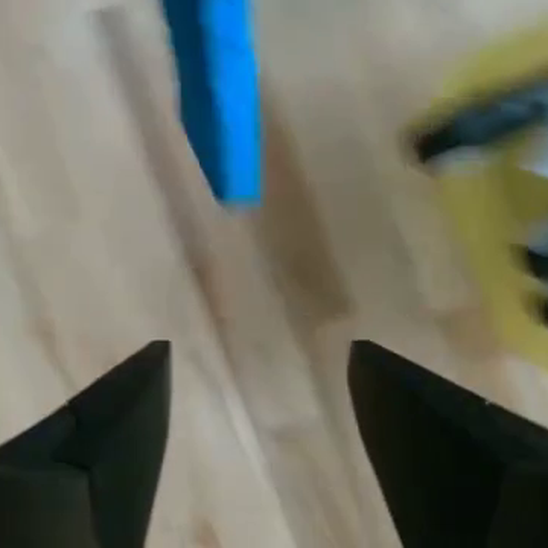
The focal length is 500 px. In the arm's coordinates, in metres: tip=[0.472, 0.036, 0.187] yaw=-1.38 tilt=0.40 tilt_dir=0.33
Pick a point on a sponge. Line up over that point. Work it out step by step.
Sponge: at (216, 92)
Going straight down, the gripper lands at: (256, 317)
Error right in the image ≈ -0.014 m
Error up in the image ≈ 0.067 m
Image right, in the arm's axes = (cos(yaw), sin(yaw)) = (cos(-1.38), sin(-1.38)) = (0.190, -0.982)
Image up, in the arm's axes = (-sin(yaw), cos(yaw)) = (0.982, 0.190)
Move = error right × image right + error up × image up = -0.014 × (0.190, -0.982) + 0.067 × (0.982, 0.190) = (0.063, 0.026) m
Target = tip + move = (0.472, 0.036) + (0.063, 0.026) = (0.535, 0.062) m
Distance to move = √(0.063² + 0.026²) = 0.068 m
Lined up before the move (within 0.02 m)? 0.068 ≥ 0.02, so no
